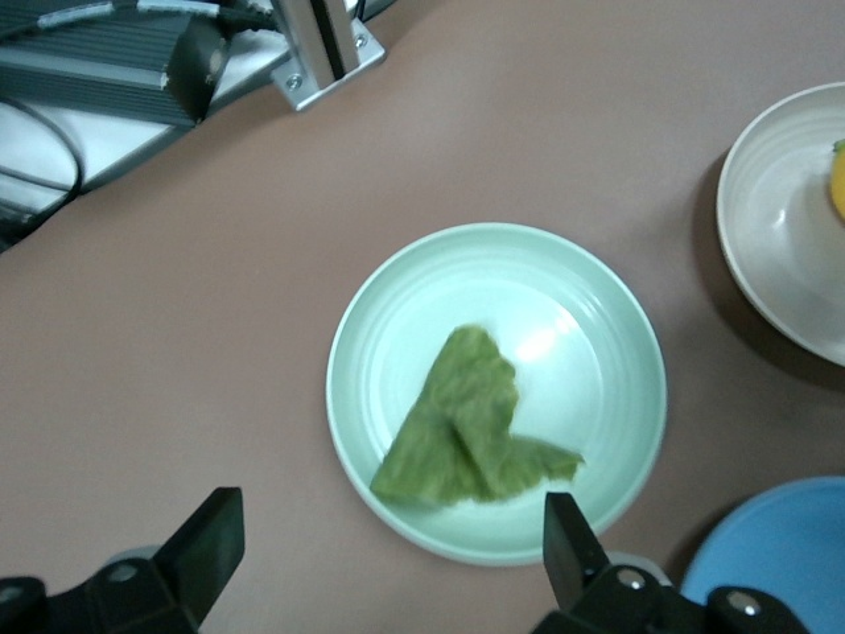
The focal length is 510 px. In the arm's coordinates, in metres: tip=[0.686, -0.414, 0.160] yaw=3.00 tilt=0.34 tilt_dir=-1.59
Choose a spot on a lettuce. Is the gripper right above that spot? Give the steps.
Lettuce: pixel (462, 431)
Where the gripper would land: (420, 490)
Error right in the image ≈ 0.026 m
Error up in the image ≈ 0.033 m
Image right, in the arm's axes = (cos(yaw), sin(yaw)) = (cos(3.00), sin(3.00)) = (-0.990, 0.141)
Image up, in the arm's axes = (-sin(yaw), cos(yaw)) = (-0.141, -0.990)
Move = error right × image right + error up × image up = 0.026 × (-0.990, 0.141) + 0.033 × (-0.141, -0.990) = (-0.030, -0.029) m
Goal = tip + move = (0.686, -0.414) + (-0.030, -0.029) = (0.656, -0.443) m
Length of the move = √((-0.030)² + (-0.029)²) = 0.042 m
Lined up (within 0.02 m)? 0.042 ≥ 0.02, so no
